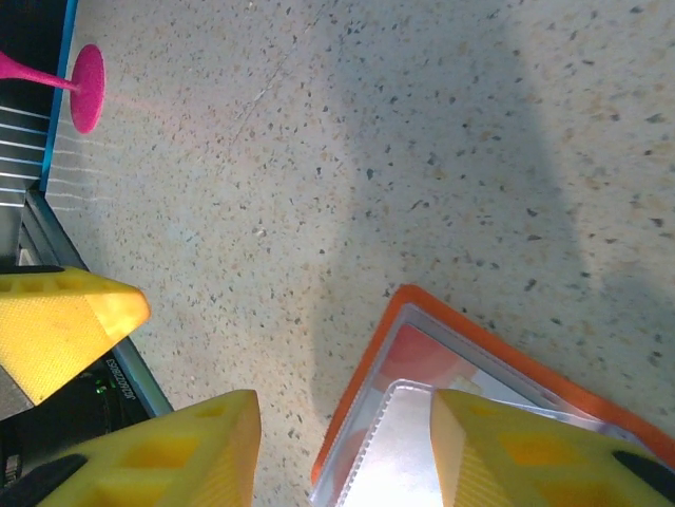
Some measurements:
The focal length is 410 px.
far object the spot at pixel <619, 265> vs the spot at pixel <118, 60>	The spot at pixel <118, 60>.
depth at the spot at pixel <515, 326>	12.9 centimeters.
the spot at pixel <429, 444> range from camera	14.1 centimeters.
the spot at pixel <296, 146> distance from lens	19.0 centimeters.
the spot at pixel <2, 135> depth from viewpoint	43.6 centimeters.
